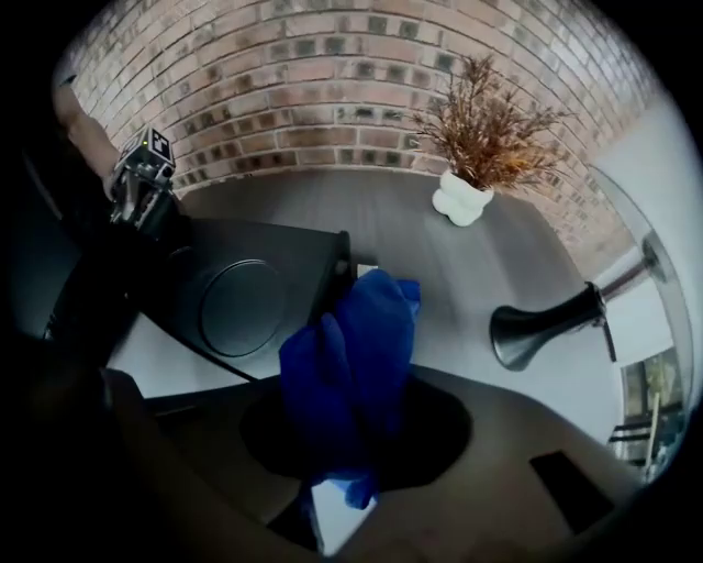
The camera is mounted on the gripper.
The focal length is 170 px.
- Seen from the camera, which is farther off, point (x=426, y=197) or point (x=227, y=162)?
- Point (x=227, y=162)
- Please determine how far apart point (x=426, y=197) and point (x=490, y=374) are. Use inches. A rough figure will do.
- 14 inches
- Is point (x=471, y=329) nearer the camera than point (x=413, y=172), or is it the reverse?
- Point (x=471, y=329)
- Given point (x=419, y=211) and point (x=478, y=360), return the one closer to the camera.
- Point (x=478, y=360)
